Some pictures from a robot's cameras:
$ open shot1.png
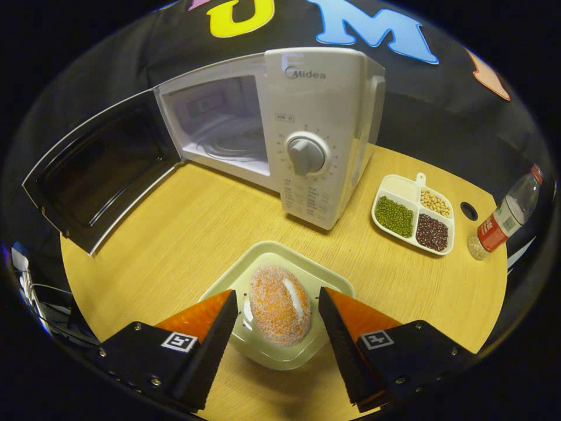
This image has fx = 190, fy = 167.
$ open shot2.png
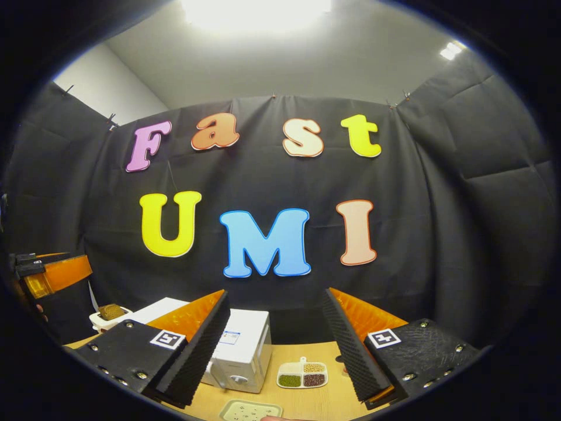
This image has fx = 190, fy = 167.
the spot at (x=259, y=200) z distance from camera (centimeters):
69
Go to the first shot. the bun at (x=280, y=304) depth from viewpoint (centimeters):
15
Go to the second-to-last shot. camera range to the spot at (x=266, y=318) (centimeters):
15
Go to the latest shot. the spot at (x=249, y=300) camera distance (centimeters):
63
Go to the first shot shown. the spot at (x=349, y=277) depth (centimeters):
20
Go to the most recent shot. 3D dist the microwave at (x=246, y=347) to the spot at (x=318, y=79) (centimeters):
227
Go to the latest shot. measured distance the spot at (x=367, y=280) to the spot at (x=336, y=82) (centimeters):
202
